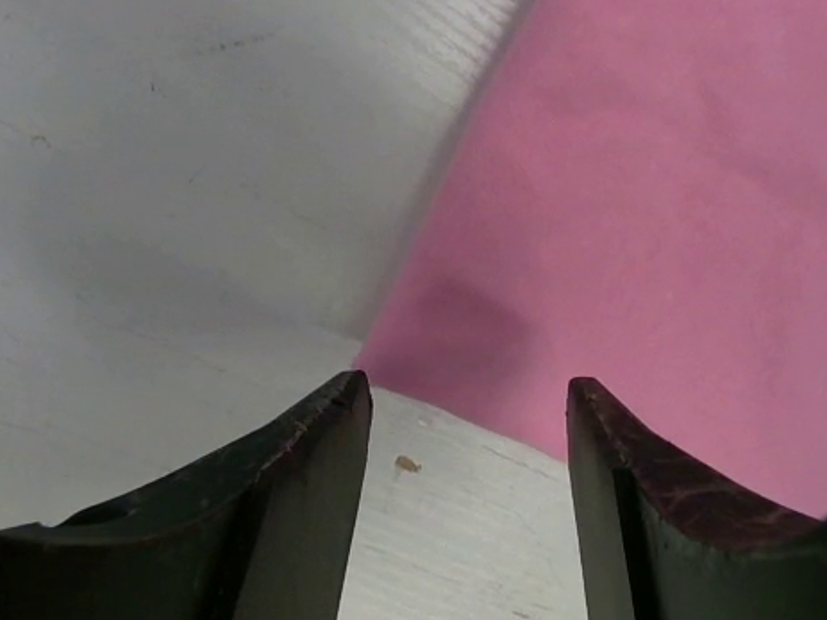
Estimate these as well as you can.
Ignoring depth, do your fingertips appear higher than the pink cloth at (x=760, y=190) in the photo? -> No
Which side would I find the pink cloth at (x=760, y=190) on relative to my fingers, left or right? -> Right
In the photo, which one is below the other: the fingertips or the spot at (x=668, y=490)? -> The spot at (x=668, y=490)
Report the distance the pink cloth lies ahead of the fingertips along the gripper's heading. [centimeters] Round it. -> 5 centimetres
